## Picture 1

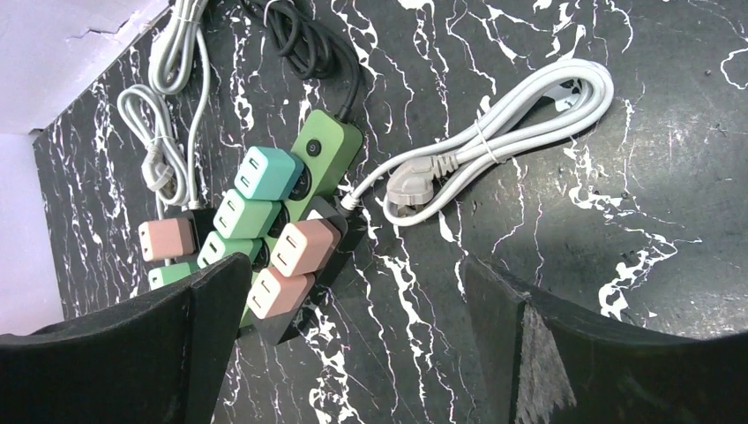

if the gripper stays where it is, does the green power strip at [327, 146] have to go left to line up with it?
no
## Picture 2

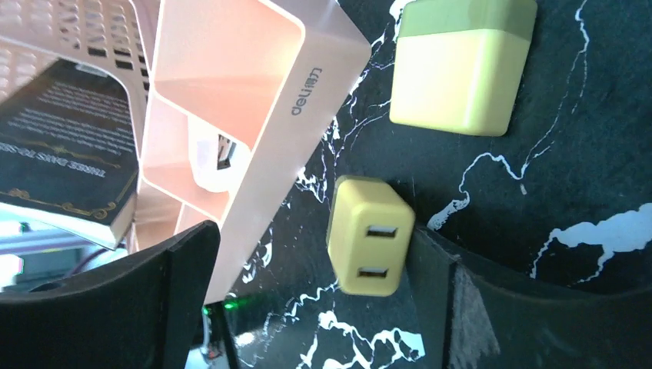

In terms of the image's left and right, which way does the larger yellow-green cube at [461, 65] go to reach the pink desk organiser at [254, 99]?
left
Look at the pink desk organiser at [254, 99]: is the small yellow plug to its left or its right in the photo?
right
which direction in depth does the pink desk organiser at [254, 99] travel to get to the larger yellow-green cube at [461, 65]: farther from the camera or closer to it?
closer
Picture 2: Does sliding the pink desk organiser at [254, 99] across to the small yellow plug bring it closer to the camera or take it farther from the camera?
closer
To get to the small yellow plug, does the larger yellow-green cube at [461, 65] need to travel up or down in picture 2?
down
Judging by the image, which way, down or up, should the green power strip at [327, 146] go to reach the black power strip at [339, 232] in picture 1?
down
